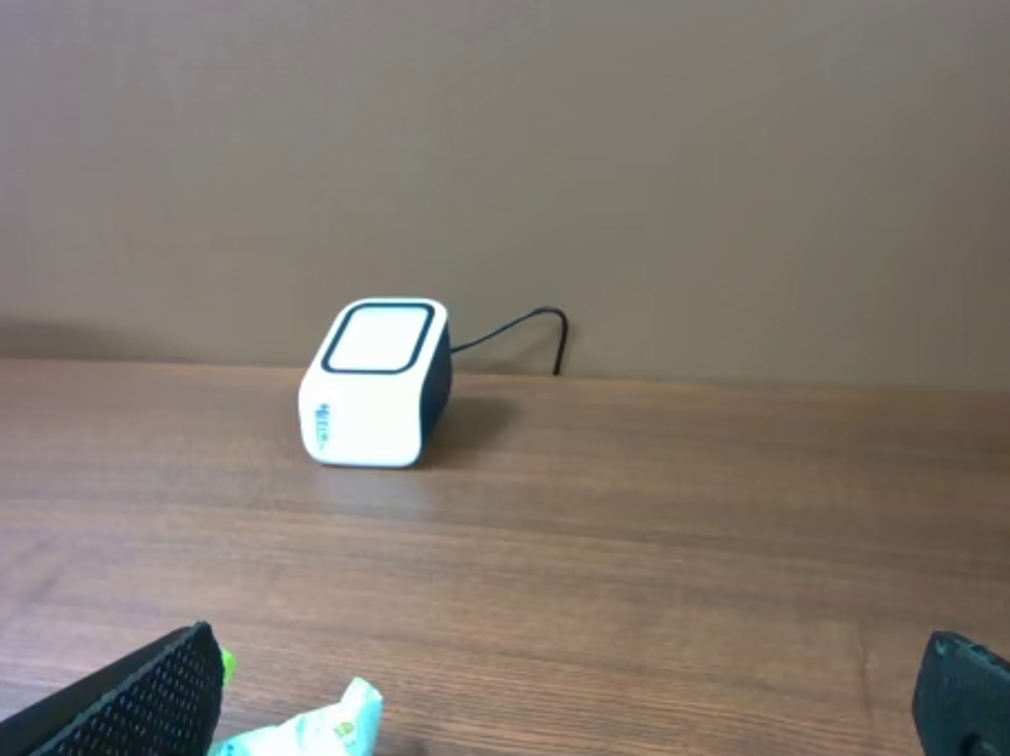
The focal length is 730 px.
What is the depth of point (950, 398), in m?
0.574
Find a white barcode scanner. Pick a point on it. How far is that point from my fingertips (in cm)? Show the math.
Where the fingertips would meet: pixel (566, 664), depth ≈ 9.5 cm
White barcode scanner: pixel (375, 391), depth ≈ 49.2 cm
Ahead = object depth - fingertip depth = 49.2 - 9.5 = 39.7 cm
Right of the fingertips ≈ -13.1 cm
Down from the fingertips ≈ -4.0 cm
Straight-line distance = √(ahead² + right² + down²) = √(39.7² + (-13.1)² + (-4.0)²) = 42.0 cm
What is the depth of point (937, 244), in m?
0.544
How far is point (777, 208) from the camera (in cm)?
55.5
